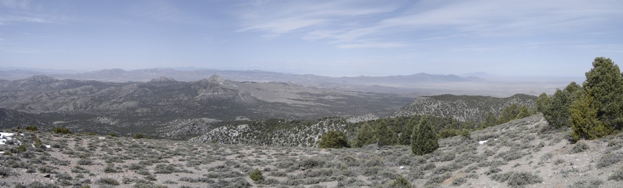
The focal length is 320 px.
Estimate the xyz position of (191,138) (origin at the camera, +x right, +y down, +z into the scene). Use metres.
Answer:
(-27.19, 9.99, 73.68)

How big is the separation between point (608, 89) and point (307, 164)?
15955 millimetres

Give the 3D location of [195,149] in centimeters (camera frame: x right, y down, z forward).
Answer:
(-1003, 482, 2821)

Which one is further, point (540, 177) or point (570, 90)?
point (570, 90)

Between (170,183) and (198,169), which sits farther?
(198,169)

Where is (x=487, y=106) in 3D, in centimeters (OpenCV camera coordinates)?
(3830, 272, 6974)

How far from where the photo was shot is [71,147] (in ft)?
72.8

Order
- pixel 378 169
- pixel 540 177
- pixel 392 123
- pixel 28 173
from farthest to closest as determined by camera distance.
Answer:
pixel 392 123, pixel 378 169, pixel 28 173, pixel 540 177

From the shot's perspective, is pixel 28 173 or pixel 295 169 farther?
pixel 295 169

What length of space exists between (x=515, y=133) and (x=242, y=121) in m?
58.4

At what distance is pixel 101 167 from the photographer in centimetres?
1771

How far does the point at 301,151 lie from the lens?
29.3 m

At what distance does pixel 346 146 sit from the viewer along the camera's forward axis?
36.7 meters

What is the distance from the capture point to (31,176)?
547 inches

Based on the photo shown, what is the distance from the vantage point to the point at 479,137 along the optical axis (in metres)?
25.1

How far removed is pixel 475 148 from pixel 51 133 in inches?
1296

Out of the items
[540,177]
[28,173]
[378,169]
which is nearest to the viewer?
[540,177]

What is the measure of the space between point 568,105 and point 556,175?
982 cm

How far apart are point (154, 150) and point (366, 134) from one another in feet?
70.1

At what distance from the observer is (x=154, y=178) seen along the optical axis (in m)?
16.5

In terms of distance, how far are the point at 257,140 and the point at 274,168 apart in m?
35.7

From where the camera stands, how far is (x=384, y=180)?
53.4 feet

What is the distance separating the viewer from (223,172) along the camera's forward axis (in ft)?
63.6
